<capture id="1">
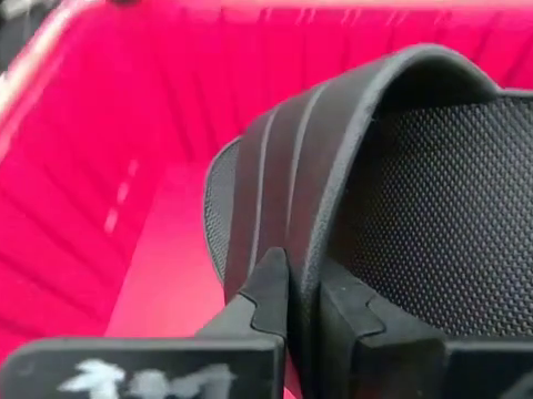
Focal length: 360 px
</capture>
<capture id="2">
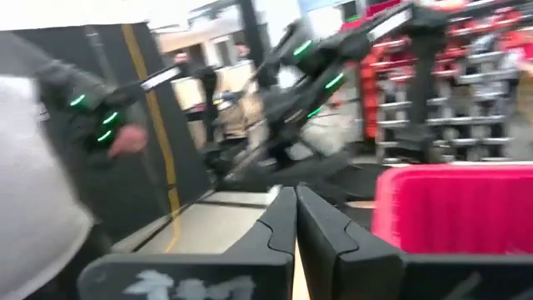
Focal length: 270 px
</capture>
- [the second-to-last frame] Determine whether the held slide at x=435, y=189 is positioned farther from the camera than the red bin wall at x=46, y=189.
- no
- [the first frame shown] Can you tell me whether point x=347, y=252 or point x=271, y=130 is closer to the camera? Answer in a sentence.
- The closer one is point x=271, y=130.
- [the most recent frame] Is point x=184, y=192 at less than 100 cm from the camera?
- no
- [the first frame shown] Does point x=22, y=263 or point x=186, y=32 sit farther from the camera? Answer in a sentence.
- The farther one is point x=186, y=32.
